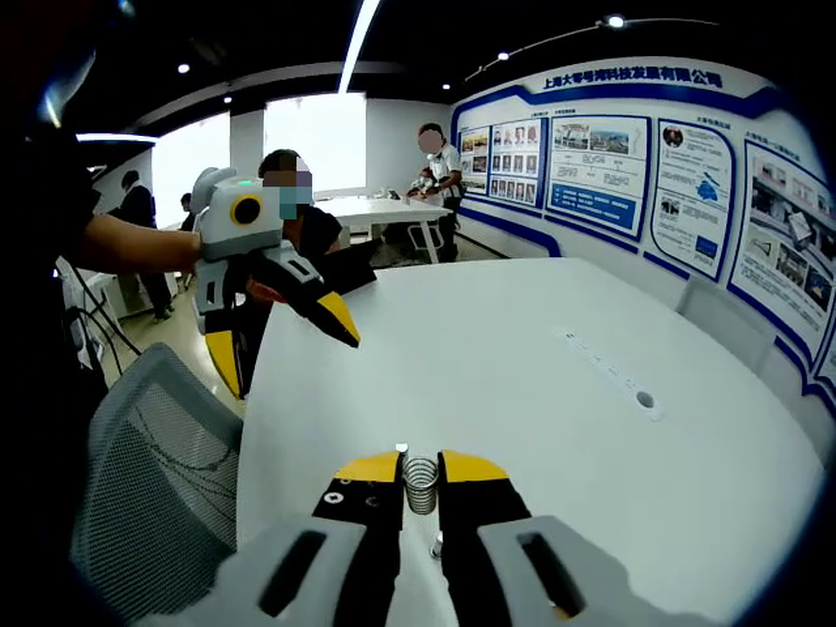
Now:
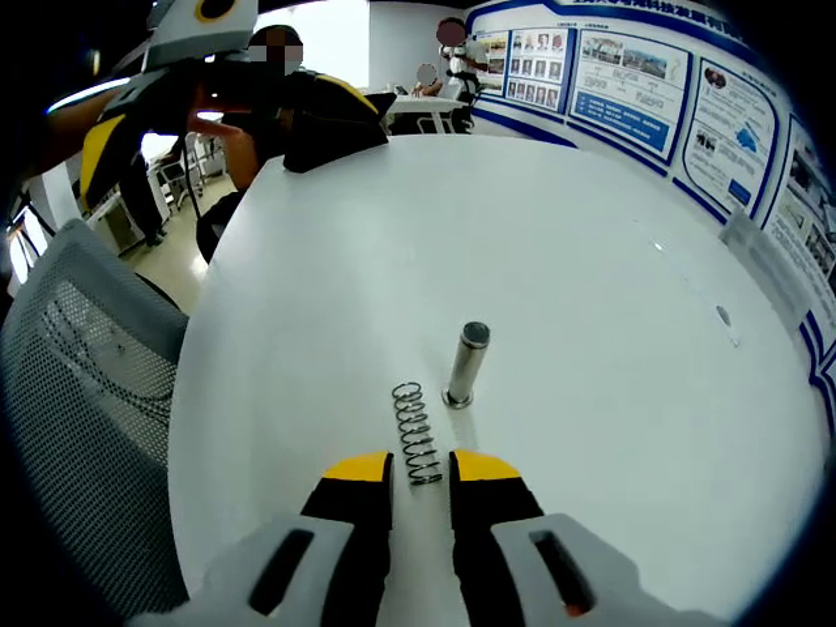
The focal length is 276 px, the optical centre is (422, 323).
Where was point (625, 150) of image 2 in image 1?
[597, 235]
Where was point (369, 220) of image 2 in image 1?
[360, 366]
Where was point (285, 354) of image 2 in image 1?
[314, 451]
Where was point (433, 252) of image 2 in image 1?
[399, 393]
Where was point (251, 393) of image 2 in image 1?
[296, 470]
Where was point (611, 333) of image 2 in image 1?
[510, 438]
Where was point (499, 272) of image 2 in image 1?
[438, 405]
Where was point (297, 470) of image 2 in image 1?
hidden
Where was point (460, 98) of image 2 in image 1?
[445, 205]
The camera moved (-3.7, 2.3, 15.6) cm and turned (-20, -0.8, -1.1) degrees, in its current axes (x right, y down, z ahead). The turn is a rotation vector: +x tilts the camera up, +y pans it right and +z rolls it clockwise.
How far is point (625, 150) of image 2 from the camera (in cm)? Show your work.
Match in image 1: (597, 235)
Lens distortion: too large to triangulate
Estimated depth ~ 143.5 cm
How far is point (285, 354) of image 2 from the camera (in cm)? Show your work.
Match in image 1: (314, 451)
Lens distortion: too large to triangulate
Estimated depth ~ 16.0 cm
